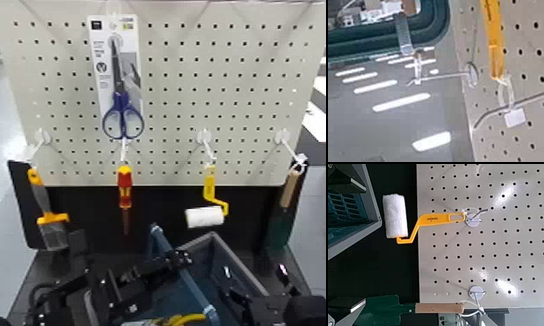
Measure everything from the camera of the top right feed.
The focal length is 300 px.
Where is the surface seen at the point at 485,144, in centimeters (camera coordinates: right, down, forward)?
(7.4, 9.9, 47.8)

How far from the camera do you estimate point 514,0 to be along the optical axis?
0.34m

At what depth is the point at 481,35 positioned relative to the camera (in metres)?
0.41

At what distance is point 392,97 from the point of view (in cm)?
353.4

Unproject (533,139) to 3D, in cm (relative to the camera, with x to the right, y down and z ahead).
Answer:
(11.3, 6.9, 36.8)

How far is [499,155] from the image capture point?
0.45 m

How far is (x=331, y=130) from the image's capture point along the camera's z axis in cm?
307.7

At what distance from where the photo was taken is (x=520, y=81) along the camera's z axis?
362 mm

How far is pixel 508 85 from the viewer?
275 mm

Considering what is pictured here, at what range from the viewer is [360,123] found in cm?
319.0

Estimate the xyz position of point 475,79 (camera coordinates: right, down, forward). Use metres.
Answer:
(0.056, -0.002, 0.451)

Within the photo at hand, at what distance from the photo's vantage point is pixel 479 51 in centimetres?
42.6
